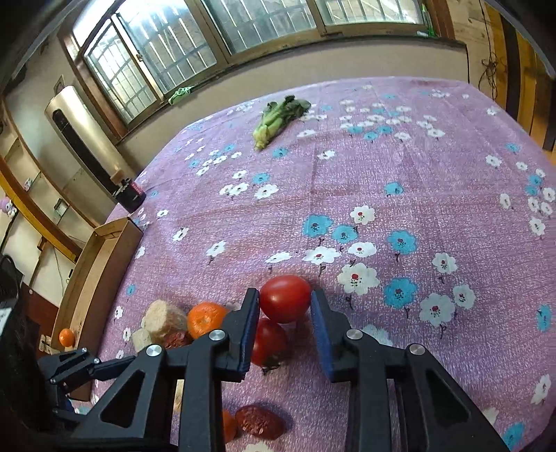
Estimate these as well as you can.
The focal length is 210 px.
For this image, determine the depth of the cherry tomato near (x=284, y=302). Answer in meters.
That's 0.119 m.
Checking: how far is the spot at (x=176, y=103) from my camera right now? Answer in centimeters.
113.1 cm.
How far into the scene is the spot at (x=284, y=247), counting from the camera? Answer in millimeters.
177 mm from the camera.
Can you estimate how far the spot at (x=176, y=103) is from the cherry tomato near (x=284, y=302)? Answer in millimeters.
It comes to 1598 mm.
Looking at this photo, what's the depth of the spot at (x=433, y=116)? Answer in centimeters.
Somewhere near 22.4 cm.
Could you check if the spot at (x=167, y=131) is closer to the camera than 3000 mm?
Yes.
